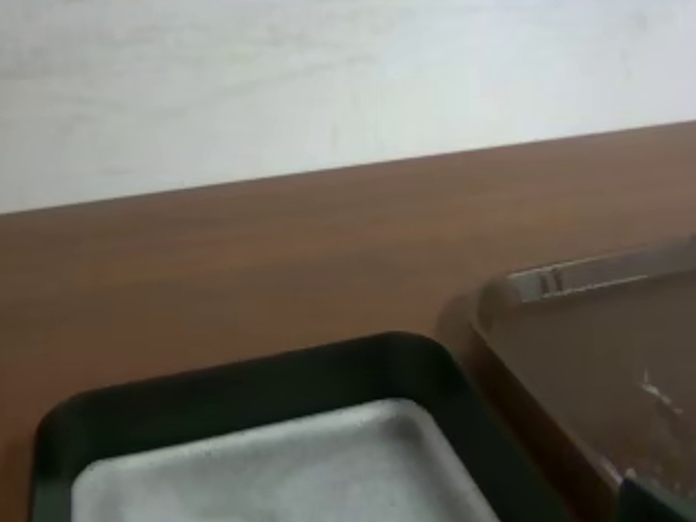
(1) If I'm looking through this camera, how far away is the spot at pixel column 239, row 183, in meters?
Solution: Estimated at 0.621 meters.
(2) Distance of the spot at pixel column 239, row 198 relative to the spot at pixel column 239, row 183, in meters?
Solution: I'd say 0.032 meters.
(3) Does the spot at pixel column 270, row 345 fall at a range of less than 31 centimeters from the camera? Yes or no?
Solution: No
